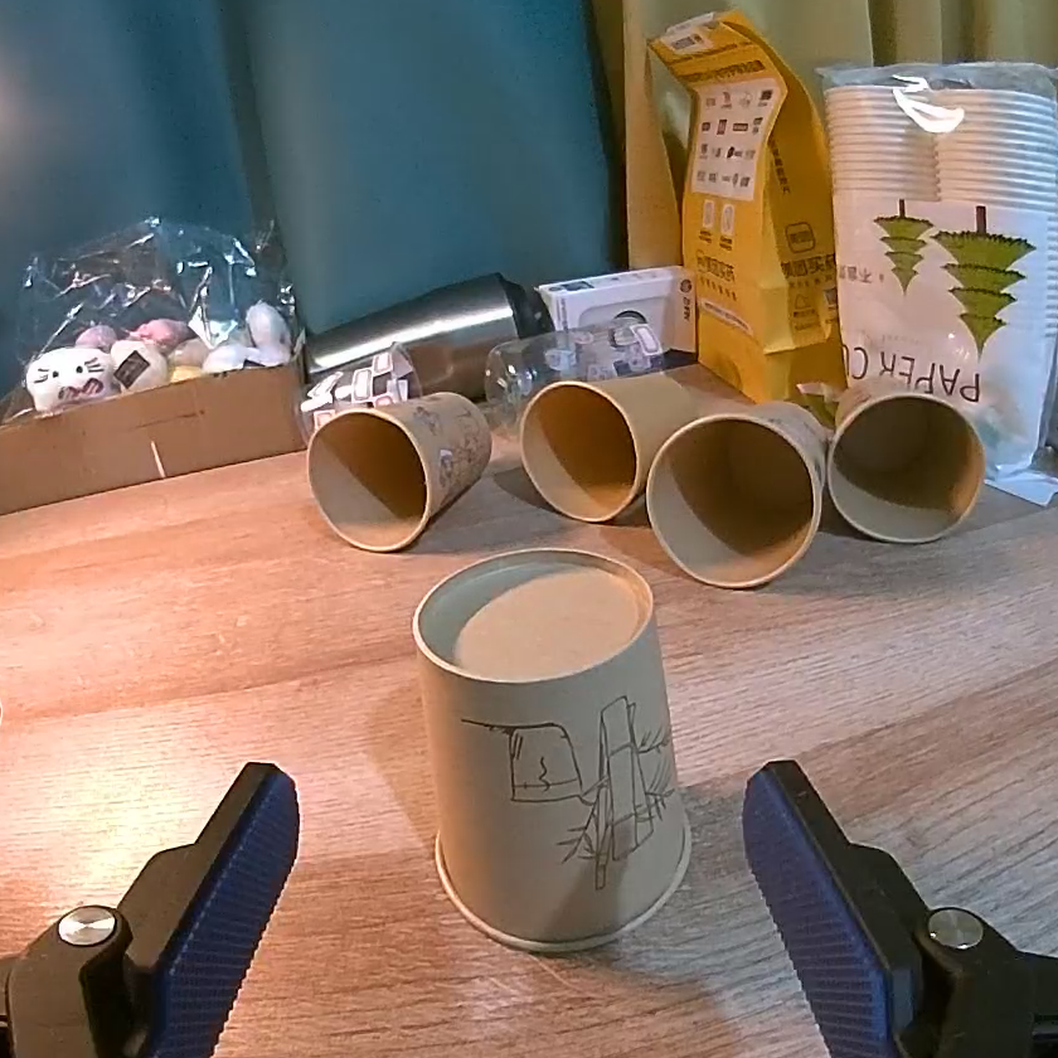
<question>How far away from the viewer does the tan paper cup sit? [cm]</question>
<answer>15.5 cm.</answer>
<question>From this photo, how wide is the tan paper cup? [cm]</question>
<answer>5.4 cm.</answer>
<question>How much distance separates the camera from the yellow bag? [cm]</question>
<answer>43.7 cm.</answer>
